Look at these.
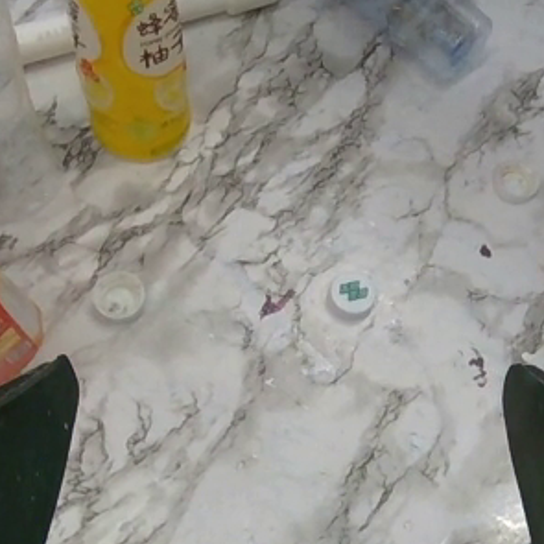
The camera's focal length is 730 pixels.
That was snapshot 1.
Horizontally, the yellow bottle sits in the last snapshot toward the left.
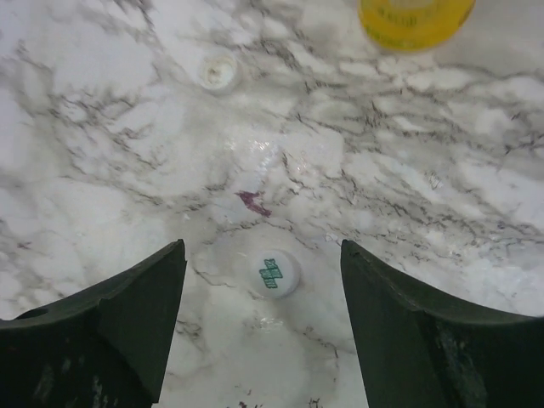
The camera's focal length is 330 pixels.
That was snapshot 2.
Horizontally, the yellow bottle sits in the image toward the right.
